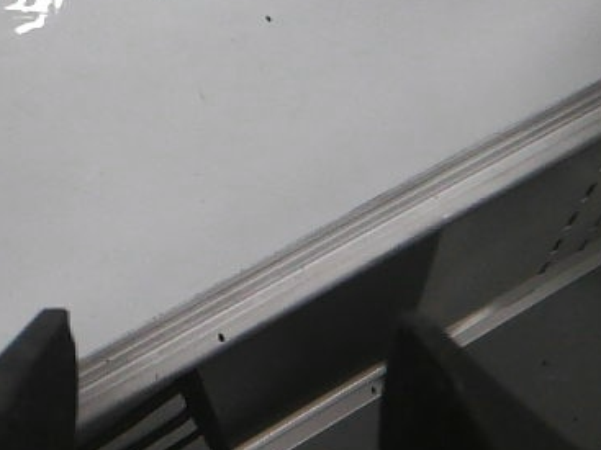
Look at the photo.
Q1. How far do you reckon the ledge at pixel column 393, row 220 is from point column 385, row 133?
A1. 2.9 cm

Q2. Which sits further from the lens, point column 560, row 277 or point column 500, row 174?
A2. Point column 560, row 277

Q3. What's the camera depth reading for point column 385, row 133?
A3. 26.2 cm

